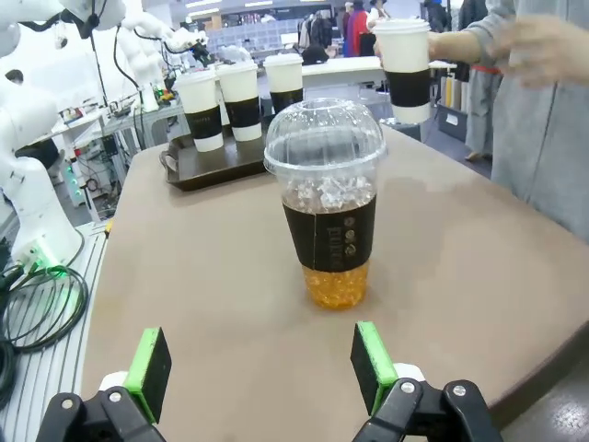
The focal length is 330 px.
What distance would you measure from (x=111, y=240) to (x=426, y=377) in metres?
0.45

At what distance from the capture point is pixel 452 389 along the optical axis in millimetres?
84

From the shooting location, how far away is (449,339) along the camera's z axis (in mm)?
255

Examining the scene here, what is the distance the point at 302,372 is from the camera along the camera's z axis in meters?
0.25

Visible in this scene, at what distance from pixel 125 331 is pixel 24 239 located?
0.52m

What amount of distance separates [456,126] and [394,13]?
3.19 m

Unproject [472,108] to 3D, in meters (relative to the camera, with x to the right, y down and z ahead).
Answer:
(1.562, -1.080, 2.514)

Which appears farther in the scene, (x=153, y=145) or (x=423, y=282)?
(x=153, y=145)

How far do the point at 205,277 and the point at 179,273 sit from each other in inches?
1.44

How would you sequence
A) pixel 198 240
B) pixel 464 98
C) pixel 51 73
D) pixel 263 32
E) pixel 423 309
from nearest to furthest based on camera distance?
pixel 423 309
pixel 198 240
pixel 51 73
pixel 464 98
pixel 263 32

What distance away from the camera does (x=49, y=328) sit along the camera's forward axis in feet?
1.60

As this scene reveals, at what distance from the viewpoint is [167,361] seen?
0.12 meters

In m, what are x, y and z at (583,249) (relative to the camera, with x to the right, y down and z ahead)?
(0.372, 0.024, 0.312)

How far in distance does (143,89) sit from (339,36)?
520.3 centimetres

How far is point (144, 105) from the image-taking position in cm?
205.1

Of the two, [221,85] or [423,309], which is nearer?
[423,309]

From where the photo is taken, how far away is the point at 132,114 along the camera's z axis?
201.8 cm

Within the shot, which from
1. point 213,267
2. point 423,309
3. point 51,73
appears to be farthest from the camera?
point 51,73

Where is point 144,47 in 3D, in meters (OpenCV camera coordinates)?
(-1.085, -1.313, 1.963)

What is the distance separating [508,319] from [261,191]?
1.273ft

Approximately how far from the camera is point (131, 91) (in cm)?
220.9

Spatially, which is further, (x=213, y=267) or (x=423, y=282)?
(x=213, y=267)

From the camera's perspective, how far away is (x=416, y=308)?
0.949ft
